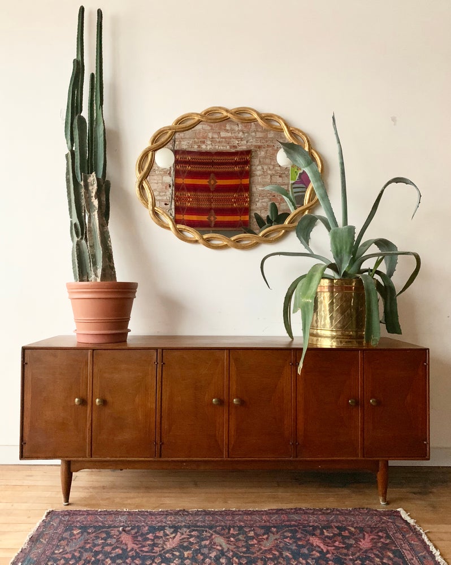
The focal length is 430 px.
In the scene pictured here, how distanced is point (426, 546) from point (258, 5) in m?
2.59

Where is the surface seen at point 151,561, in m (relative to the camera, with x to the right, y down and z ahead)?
(-0.24, 0.91, 1.39)

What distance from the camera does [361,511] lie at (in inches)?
67.7

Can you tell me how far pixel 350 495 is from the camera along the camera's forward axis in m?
1.88

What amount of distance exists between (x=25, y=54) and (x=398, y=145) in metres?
2.05

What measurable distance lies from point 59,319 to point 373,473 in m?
1.79

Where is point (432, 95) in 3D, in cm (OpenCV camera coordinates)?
(111, -101, 230)

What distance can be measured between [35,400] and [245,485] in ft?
3.31

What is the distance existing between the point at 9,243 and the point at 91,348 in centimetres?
90

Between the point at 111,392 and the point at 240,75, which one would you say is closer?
the point at 111,392

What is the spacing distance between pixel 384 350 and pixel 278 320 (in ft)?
2.04

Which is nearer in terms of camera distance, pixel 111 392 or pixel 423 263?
pixel 111 392

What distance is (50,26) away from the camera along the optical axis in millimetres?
2279

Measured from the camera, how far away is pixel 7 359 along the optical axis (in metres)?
2.22

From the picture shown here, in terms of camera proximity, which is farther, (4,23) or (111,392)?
(4,23)

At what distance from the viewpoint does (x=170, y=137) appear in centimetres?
224

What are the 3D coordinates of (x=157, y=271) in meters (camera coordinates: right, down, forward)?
(-0.36, -0.06, 2.26)

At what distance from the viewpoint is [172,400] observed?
5.77 feet

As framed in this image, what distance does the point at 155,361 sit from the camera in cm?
176

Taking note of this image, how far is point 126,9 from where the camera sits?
228 cm

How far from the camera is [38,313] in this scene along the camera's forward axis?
2238mm
